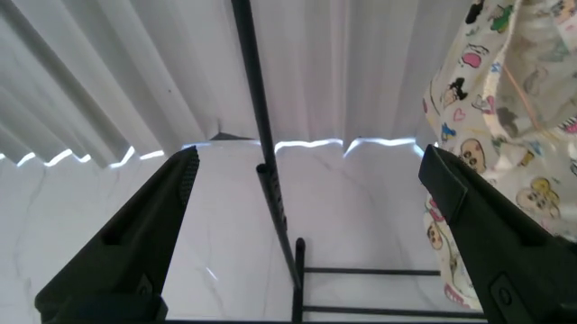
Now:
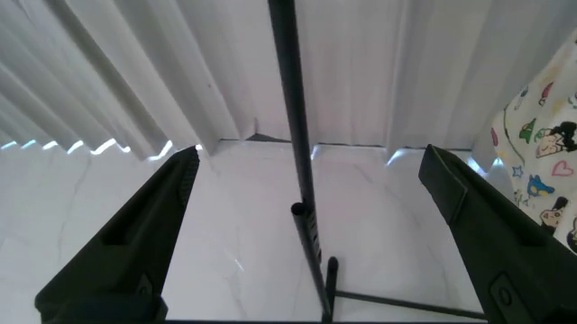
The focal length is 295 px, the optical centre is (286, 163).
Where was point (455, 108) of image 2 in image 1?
[396, 97]
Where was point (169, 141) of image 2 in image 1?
[131, 147]
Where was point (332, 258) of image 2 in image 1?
[299, 239]
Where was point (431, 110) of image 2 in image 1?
[376, 100]
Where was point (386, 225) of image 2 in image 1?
[345, 206]
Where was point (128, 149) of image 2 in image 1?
[87, 158]
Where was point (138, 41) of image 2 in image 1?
[97, 45]
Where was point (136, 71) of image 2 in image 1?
[95, 76]
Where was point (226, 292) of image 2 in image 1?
[201, 284]
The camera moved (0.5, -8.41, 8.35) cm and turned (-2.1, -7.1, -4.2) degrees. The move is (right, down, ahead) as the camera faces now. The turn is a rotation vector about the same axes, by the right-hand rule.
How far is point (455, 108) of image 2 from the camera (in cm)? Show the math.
Match in image 1: (396, 97)
Lens distortion: small
Without the rotation = (396, 97) rotated by (2.1, 7.1, 4.2) degrees = (446, 92)
Disparity in y = 92 - 108 = -16 px
Pixels from centre = 92 - 163 = -71 px
Depth = (focal length * move down - pixels from centre * move ahead) / disparity = (295 * (-8.41) - (-71) * 8.35) / (-16) = (-2480.95 - (-592.85)) / (-16) = -1888.1 / (-16) = 118.0 cm
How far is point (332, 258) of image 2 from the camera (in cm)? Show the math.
Match in image 1: (299, 239)
Lens distortion: small
Without the rotation = (299, 239) rotated by (2.1, 7.1, 4.2) degrees = (330, 231)
Disparity in y = 231 - 258 = -27 px
Pixels from centre = 231 - 163 = 68 px
Depth = (focal length * move down - pixels from centre * move ahead) / disparity = (295 * (-8.41) - 68 * 8.35) / (-27) = (-2480.95 - 567.8) / (-27) = -3048.75 / (-27) = 112.9 cm
